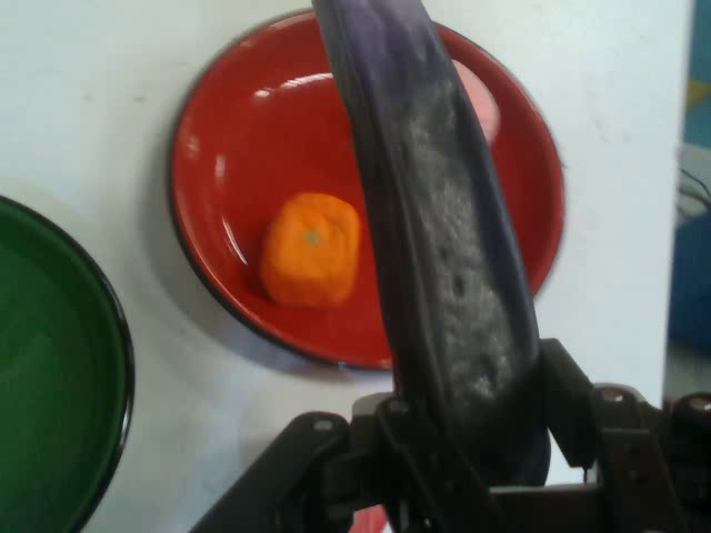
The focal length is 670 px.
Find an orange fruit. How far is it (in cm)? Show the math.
Position in the image: (312, 249)
Edge pixels: (306, 306), (314, 192)
Span in pixels = √((314 − 306)² + (306 − 192)²) = 114 px
True span ≈ 6.5 cm
Depth = focal length × true span ÷ span in pixels = 670 × 6.5 ÷ 114 = 38.2 cm
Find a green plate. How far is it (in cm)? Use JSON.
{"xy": [46, 365], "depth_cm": 36.0}
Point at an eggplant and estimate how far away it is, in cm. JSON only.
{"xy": [446, 255], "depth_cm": 16.5}
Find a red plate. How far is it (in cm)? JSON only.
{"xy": [223, 179], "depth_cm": 40.9}
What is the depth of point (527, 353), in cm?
16.7
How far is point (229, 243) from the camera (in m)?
0.40
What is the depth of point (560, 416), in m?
0.15
